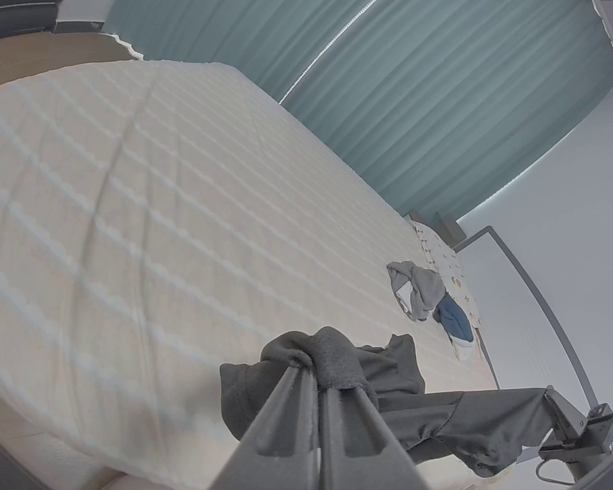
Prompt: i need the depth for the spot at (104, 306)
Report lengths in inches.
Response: 8.8 in

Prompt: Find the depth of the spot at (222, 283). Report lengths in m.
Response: 0.356 m

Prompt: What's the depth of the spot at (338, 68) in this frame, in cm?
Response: 130.4 cm

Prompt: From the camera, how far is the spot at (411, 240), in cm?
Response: 133.2 cm

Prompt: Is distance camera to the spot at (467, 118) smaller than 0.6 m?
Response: no

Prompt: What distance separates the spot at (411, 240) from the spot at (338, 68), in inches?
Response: 46.5 in

